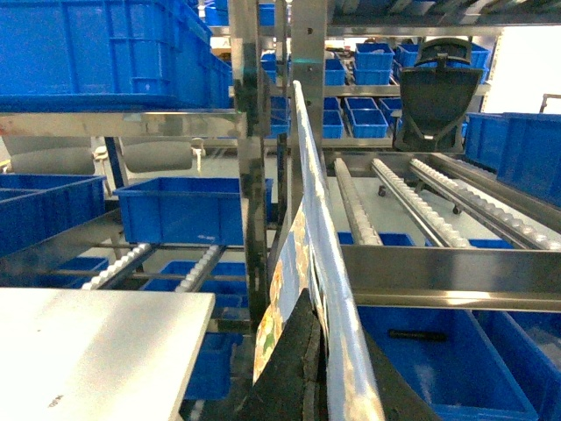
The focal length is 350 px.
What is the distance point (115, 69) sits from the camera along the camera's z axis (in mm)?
492

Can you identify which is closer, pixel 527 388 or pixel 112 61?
pixel 112 61

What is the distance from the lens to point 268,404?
6.1cm

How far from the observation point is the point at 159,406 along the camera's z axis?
1.501ft

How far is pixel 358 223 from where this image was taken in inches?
28.28

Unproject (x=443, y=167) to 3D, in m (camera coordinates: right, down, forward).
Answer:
(0.520, -0.172, 1.191)

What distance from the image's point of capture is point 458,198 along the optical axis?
899 mm

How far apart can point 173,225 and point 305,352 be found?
1.069 m

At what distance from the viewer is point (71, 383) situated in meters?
0.490

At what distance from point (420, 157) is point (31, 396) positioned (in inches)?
50.32

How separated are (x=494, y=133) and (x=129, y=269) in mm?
1124

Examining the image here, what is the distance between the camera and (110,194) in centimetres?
141.7

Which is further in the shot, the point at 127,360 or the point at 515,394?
the point at 515,394

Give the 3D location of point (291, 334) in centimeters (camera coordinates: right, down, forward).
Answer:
(0.1, 2.5, 7.7)

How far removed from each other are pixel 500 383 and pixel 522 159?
517 millimetres

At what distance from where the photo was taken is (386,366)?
7.1 centimetres
